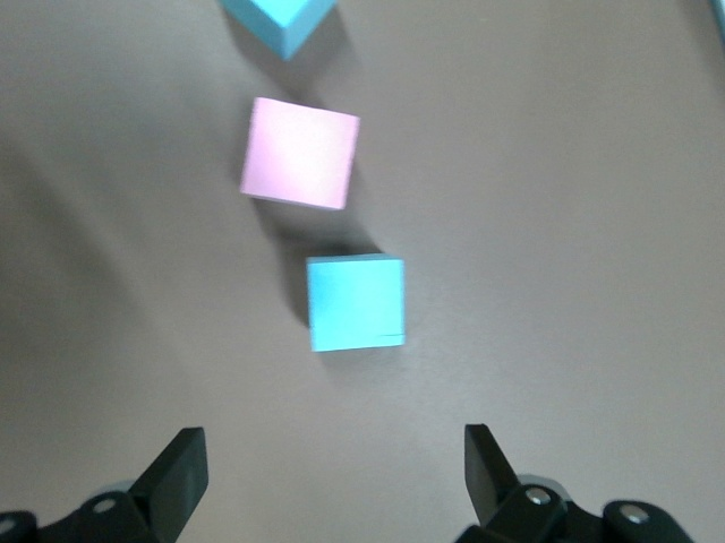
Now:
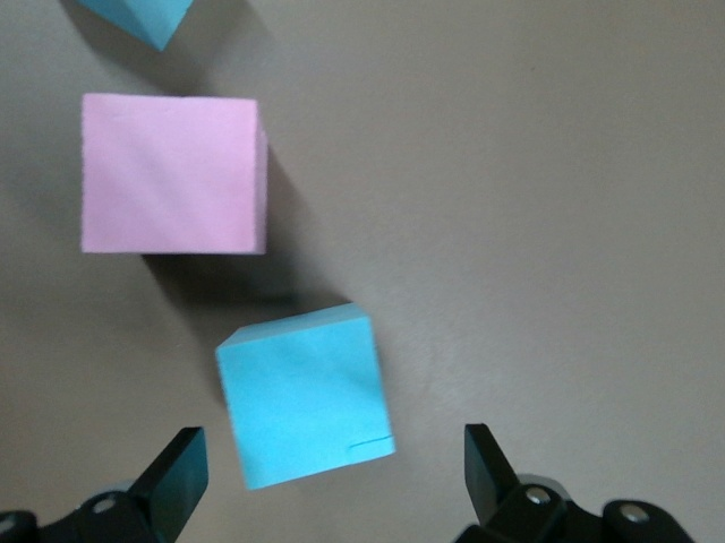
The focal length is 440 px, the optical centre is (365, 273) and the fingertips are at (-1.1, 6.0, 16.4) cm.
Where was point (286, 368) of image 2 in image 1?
[348, 283]
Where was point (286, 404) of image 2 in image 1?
[344, 304]
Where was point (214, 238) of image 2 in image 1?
[319, 196]
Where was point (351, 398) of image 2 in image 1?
[383, 308]
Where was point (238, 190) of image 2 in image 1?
[338, 170]
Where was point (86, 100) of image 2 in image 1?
[258, 101]
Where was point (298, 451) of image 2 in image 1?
[347, 333]
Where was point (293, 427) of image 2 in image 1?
[346, 318]
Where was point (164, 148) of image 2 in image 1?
[299, 138]
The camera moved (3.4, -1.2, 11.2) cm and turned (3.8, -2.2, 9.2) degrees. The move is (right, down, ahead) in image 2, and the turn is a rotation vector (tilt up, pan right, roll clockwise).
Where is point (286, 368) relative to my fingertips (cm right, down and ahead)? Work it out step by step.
In image 1: (348, 283)
Lens distortion: small
Without the rotation = (348, 283) rotated by (-3.8, 2.2, -9.2) degrees = (369, 313)
Shift in x = 369 - 286 = 83 px
Pixels from centre = 369 - 365 = 4 px
Depth = (focal length · move right - pixels from centre · move ahead) / shift = (440 · 3.4 - 4 · 11.2) / 83 = (1496 - 44.8) / 83 = 1451.2 / 83 = 17.5 cm
Right of the camera = (x - centre x) · depth / focal length = (286 - 365) · 17.5 / 440 = -3.1 cm
Down from the camera = (y - centre y) · depth / focal length = (368 - 273) · 17.5 / 440 = 3.8 cm
Offset = (right, down, depth) - fingertips = (-3.1, 3.8, 17.5) - (-1.1, 6.0, 16.4) = (-2.0, -2.2, 1.1) cm
Between the fingers? no
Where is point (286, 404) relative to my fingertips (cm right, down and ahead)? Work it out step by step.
In image 1: (344, 304)
Lens distortion: small
Without the rotation = (344, 304) rotated by (-3.8, 2.2, -9.2) degrees = (368, 335)
Shift in x = 368 - 286 = 82 px
Pixels from centre = 368 - 365 = 3 px
Depth = (focal length · move right - pixels from centre · move ahead) / shift = (440 · 3.4 - 3 · 11.2) / 82 = (1496 - 33.6) / 82 = 1462.4 / 82 = 17.8 cm
Right of the camera = (x - centre x) · depth / focal length = (286 - 365) · 17.8 / 440 = -3.2 cm
Down from the camera = (y - centre y) · depth / focal length = (404 - 273) · 17.8 / 440 = 5.3 cm
Offset = (right, down, depth) - fingertips = (-3.2, 5.3, 17.8) - (-1.1, 6.0, 16.4) = (-2.1, -0.7, 1.4) cm
Between the fingers? no
